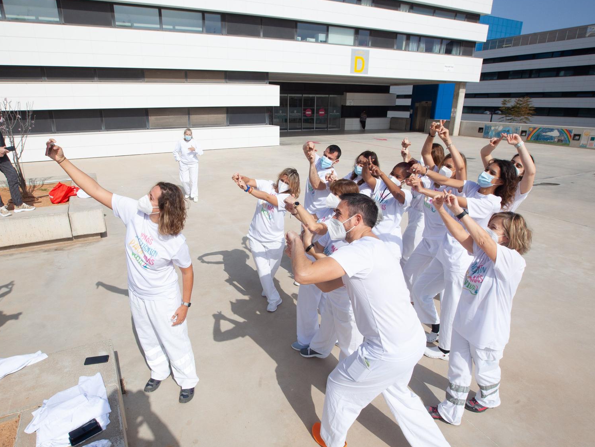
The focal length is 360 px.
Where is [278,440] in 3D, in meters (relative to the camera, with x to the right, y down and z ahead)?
(-0.16, 1.74, 2.81)

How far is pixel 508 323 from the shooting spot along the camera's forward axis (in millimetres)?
2859

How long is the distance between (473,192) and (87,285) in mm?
5208

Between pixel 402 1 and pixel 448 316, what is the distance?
25988 millimetres

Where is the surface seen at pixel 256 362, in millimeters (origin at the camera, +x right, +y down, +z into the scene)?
(-441, 1453, 3666)

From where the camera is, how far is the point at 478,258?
9.61ft

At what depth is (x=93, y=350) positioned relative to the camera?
123 inches

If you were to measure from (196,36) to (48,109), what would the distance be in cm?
751

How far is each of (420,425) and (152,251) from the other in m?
2.36

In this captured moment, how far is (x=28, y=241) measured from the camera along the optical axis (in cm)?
604

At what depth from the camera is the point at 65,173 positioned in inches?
469

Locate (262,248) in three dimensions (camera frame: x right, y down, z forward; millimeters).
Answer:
(-441, 307, 4353)

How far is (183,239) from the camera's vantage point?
291 centimetres

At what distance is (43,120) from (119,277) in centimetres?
1380

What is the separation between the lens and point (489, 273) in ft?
9.20

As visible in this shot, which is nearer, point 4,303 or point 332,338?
point 332,338

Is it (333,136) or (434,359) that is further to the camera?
(333,136)

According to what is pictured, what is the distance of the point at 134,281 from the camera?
285 cm

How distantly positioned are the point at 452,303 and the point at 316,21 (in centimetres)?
2090

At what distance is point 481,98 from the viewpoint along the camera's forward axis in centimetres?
5201

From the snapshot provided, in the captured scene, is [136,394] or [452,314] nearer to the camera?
[136,394]

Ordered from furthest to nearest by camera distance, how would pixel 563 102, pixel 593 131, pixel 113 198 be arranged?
1. pixel 563 102
2. pixel 593 131
3. pixel 113 198

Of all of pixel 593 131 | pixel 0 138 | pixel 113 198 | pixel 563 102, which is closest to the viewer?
pixel 113 198
